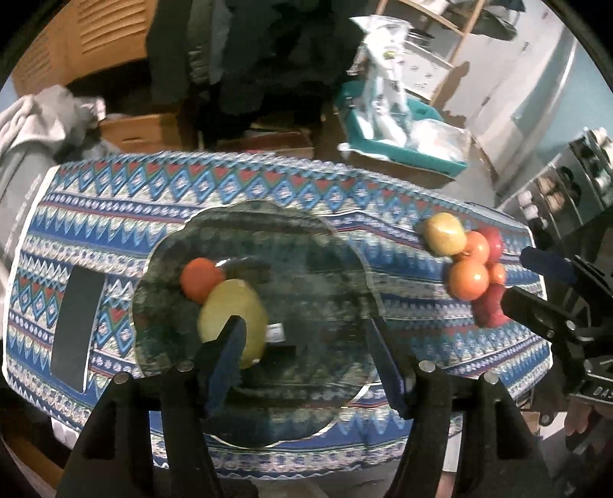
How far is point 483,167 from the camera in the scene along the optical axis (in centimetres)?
126.2

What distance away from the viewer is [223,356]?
8.0 cm

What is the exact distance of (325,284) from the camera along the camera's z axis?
0.822 feet

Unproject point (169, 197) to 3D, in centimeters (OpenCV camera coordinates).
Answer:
(-18.1, -8.2, 26.9)

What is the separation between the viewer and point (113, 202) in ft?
0.80

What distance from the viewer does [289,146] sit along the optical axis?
0.66 meters

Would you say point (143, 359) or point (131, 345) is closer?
point (143, 359)

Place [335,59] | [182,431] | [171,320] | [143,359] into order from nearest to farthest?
[182,431] → [143,359] → [171,320] → [335,59]

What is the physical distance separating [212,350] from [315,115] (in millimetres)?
726

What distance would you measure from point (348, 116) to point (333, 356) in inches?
19.17

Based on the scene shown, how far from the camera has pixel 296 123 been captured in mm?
692

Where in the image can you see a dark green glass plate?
(307,245)

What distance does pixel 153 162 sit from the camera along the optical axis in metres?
0.27

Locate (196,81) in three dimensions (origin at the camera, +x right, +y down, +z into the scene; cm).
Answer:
(-23.7, -38.8, 36.4)

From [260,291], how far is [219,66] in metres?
0.44

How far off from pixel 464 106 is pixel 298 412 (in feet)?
6.73

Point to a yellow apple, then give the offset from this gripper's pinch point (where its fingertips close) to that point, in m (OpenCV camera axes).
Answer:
(444, 234), offset (0.197, -0.069, 0.158)

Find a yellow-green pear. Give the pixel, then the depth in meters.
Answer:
(235, 298), 0.188 meters

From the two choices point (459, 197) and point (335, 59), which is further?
point (459, 197)

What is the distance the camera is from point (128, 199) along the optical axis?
0.25 metres

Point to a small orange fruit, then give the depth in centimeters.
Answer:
[201,284], 21.3 centimeters
